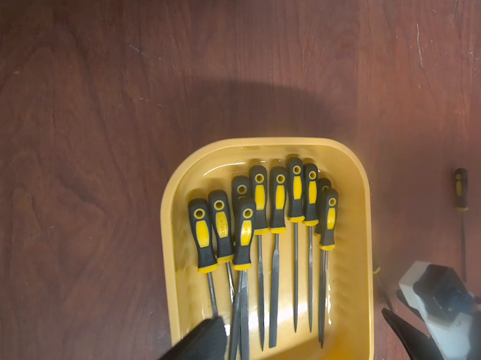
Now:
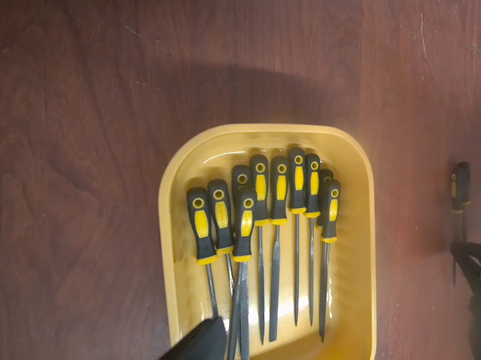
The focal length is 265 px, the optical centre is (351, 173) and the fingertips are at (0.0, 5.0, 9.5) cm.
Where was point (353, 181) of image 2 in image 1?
[350, 190]
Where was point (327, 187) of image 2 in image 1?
[324, 196]
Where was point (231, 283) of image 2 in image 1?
[232, 291]
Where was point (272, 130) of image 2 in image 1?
[271, 143]
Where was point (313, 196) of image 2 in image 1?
[311, 205]
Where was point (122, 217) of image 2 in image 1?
[126, 228]
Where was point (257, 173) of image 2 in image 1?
[257, 183]
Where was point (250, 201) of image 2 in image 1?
[250, 211]
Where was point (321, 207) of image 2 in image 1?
[319, 215]
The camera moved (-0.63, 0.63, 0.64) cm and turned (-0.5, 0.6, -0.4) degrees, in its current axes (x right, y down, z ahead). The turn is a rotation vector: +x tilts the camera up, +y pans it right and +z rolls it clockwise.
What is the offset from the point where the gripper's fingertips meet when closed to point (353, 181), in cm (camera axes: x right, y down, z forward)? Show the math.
Same point in image 1: (350, 190)
Lens distortion: small
Corrected for the turn = (350, 190) rotated by (0.5, -0.6, 0.4) degrees = (347, 188)
Shift in y = 188 - 181 = 7 px, too small to triangulate
Estimated depth: about 26.8 cm
Right of the camera = (x - centre x) * depth / focal length = (353 - 351) * 26.8 / 265 = 0.2 cm
Down from the camera = (y - centre y) * depth / focal length = (181 - 173) * 26.8 / 265 = 0.8 cm
From the fingertips = (right, down, depth) - fingertips = (0.2, 0.8, 26.8) - (0.0, 5.0, 9.5) = (0.2, -4.2, 17.3) cm
Would closing now pinch that exact spot? no
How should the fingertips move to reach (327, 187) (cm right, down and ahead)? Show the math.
Same point in image 1: (324, 196)
Lens distortion: small
Corrected for the turn = (324, 196) rotated by (0.5, -0.6, 0.4) degrees = (321, 193)
Shift in x = 321 - 327 = -6 px, too small to triangulate
Estimated depth: about 27.1 cm
Right of the camera = (x - centre x) * depth / focal length = (327 - 351) * 27.1 / 265 = -2.5 cm
Down from the camera = (y - centre y) * depth / focal length = (187 - 173) * 27.1 / 265 = 1.4 cm
From the fingertips = (right, down, depth) - fingertips = (-2.5, 1.4, 27.1) - (0.0, 5.0, 9.5) = (-2.5, -3.6, 17.6) cm
Would closing now pinch that exact spot? no
